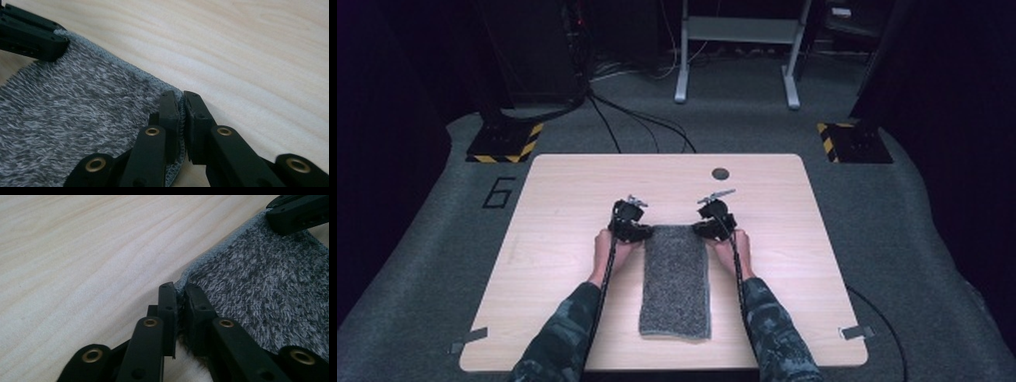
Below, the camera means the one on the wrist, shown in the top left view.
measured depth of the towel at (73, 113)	4.0 in
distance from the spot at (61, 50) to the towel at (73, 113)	1.8 in
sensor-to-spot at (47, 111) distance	4.2 in
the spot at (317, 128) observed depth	4.1 in
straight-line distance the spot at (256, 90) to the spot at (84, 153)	4.6 in
